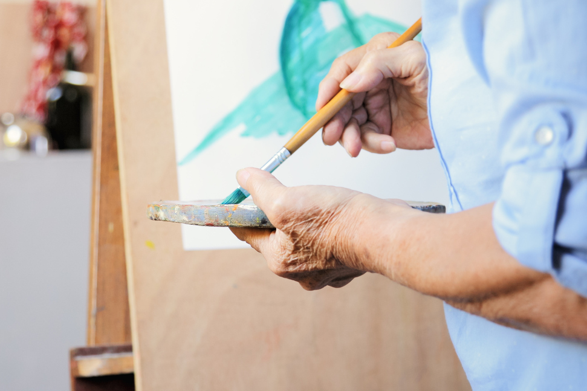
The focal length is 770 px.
max dimension of the dark bottle: 0.23 m.
approx. length of the paintbrush @ (316, 122): 0.26 m.
